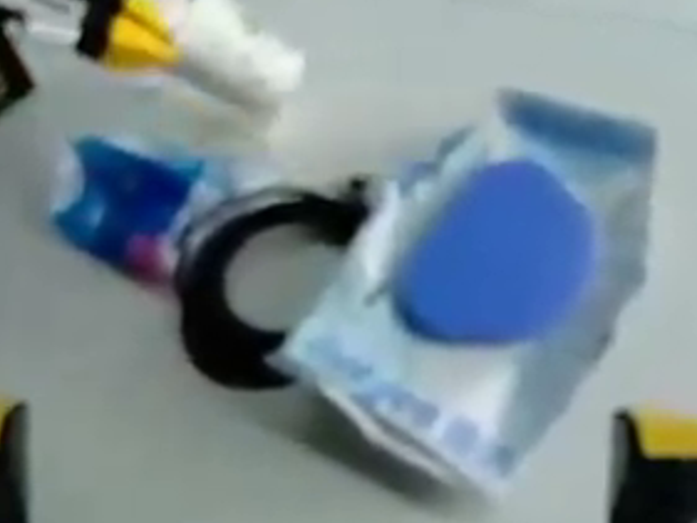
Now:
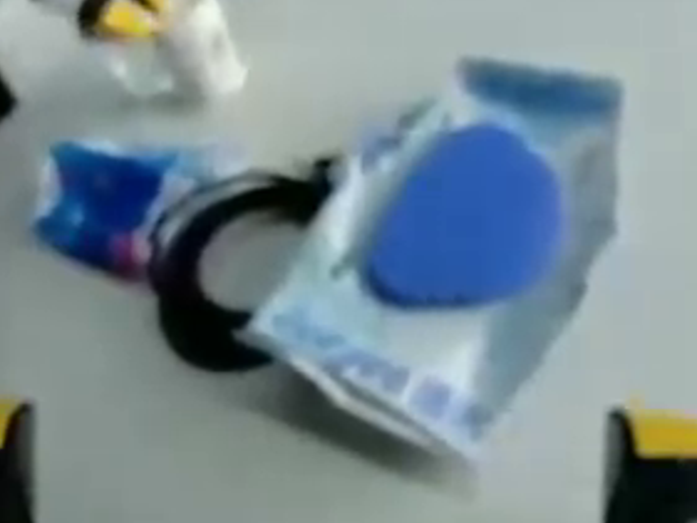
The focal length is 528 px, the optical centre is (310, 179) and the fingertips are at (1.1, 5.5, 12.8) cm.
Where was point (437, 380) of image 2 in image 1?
[467, 418]
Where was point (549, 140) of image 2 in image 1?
[585, 181]
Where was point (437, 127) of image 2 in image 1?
[476, 158]
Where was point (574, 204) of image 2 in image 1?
[606, 248]
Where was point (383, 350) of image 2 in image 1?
[413, 384]
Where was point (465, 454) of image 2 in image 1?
[490, 492]
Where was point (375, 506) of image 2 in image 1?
out of view
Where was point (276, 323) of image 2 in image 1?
[309, 350]
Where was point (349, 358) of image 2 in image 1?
[380, 391]
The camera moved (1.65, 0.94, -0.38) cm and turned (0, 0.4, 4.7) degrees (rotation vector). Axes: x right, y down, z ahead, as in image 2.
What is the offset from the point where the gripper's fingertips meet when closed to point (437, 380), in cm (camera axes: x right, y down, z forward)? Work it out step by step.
Same point in image 1: (467, 418)
Lens distortion: too large to triangulate
Estimated depth ≈ 17.6 cm
Right of the camera ≈ 4.6 cm
Down from the camera ≈ 7.2 cm
From the fingertips = (right, down, depth) − fingertips = (4.6, 7.2, 17.6) − (1.1, 5.5, 12.8) = (3.5, 1.7, 4.8) cm
Between the fingers? no
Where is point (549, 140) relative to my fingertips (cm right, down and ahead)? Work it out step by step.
Same point in image 1: (585, 181)
Lens distortion: too large to triangulate
Estimated depth ≈ 25.1 cm
Right of the camera ≈ 12.3 cm
Down from the camera ≈ -2.0 cm
From the fingertips = (right, down, depth) − fingertips = (12.3, -2.0, 25.1) − (1.1, 5.5, 12.8) = (11.2, -7.5, 12.3) cm
Between the fingers? no
